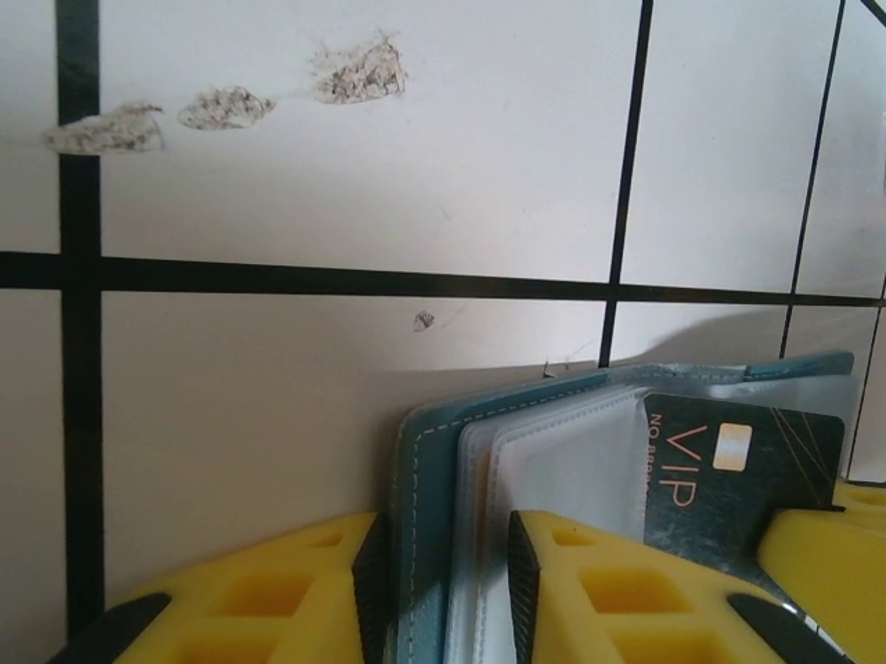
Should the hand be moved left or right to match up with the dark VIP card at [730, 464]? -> right
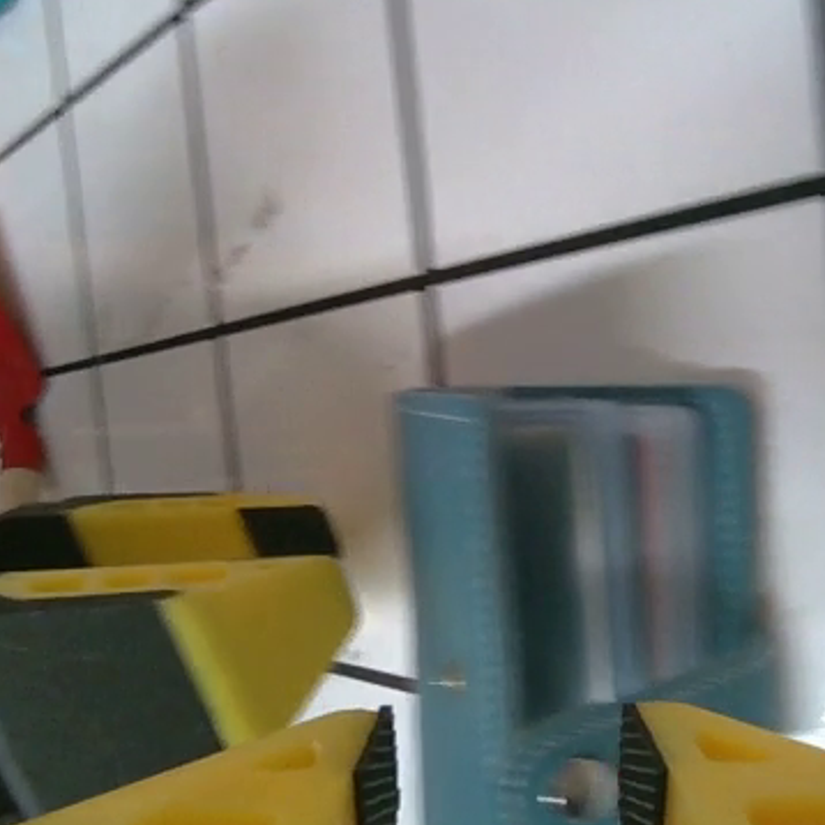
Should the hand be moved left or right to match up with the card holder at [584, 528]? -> right
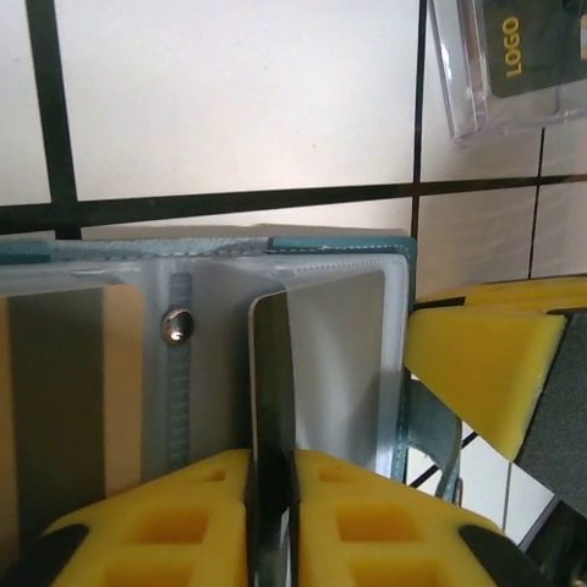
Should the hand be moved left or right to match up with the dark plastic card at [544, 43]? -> right
